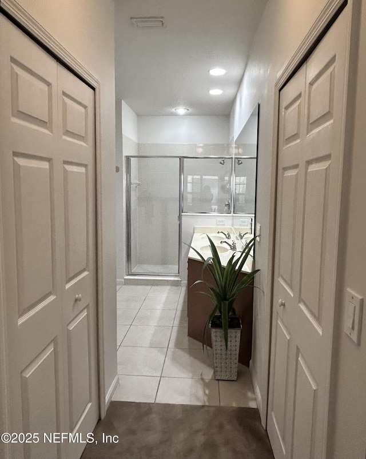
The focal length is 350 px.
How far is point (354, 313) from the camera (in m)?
0.922
